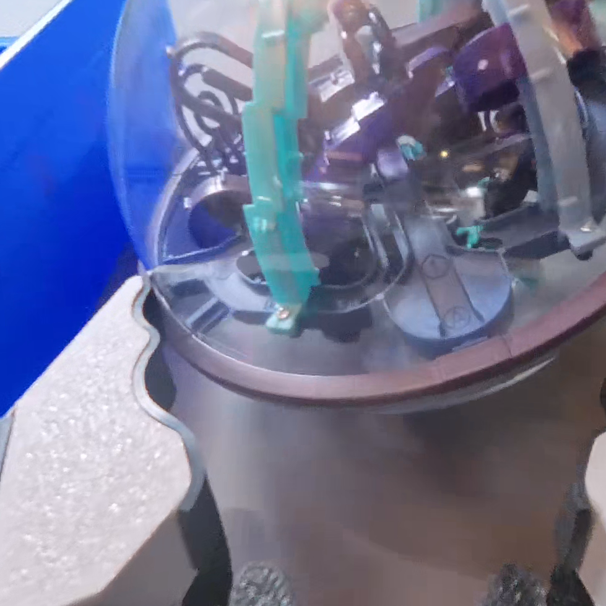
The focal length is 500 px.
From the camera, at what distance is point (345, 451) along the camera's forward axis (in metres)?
0.180

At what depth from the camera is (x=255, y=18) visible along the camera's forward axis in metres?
0.104

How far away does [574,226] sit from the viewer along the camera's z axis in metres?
0.091

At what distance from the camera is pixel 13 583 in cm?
6.6

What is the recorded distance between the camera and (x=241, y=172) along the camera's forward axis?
0.109 metres

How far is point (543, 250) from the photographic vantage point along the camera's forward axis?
0.092 metres

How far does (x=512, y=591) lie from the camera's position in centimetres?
5.4

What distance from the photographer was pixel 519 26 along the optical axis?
8.9 centimetres
